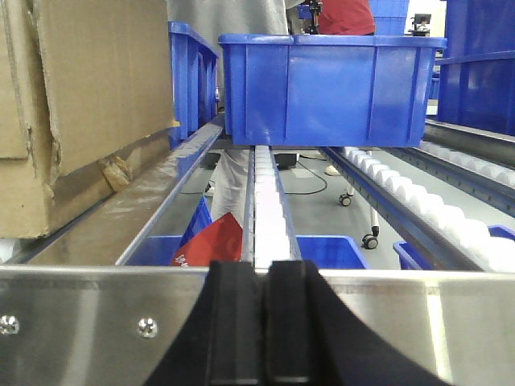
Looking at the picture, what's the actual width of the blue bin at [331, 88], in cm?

17.3

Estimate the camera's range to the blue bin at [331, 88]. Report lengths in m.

0.640

